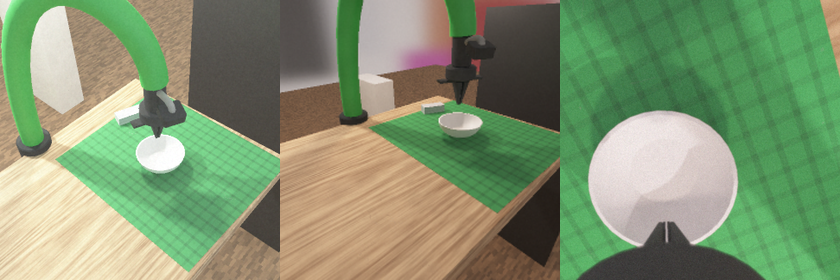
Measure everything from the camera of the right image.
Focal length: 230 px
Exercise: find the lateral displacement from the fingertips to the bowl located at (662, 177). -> Left 0.1 in.
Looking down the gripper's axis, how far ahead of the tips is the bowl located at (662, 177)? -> 3.1 in.
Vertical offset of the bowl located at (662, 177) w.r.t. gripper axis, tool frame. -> Up 0.2 in.
